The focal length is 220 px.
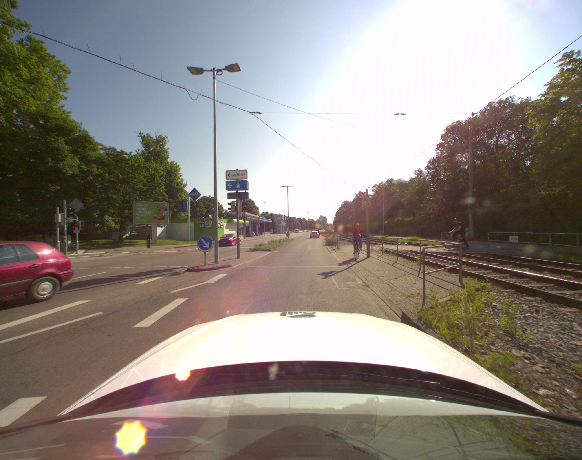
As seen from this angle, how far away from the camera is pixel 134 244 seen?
1036 inches

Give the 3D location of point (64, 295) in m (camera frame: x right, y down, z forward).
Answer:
(-5.64, 1.62, 5.32)

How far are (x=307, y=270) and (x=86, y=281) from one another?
650 centimetres

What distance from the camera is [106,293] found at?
536cm

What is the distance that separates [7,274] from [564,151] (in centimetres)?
2407

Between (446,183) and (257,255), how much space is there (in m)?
38.3

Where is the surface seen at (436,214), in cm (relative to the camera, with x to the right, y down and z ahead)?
(1767, -179, 2720)

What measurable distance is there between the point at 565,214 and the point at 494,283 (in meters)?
13.6

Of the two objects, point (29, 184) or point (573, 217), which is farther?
point (29, 184)

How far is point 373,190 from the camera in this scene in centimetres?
5980

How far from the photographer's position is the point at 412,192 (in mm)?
43050

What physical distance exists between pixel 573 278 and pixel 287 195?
3126cm

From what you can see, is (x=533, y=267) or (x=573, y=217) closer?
(x=533, y=267)

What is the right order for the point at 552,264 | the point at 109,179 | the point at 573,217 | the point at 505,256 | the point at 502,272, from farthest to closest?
the point at 109,179
the point at 573,217
the point at 505,256
the point at 552,264
the point at 502,272

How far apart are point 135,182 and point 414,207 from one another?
4503cm

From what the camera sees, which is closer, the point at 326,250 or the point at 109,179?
the point at 326,250

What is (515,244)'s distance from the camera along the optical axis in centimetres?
1541

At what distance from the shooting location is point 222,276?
24.1 feet

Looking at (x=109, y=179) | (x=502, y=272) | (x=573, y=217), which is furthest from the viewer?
(x=109, y=179)

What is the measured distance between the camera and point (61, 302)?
4.72 meters

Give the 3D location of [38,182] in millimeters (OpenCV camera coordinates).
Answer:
(-24059, -4243, 20460)

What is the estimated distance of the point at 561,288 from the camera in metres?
5.41

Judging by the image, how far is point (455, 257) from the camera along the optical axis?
11042 millimetres
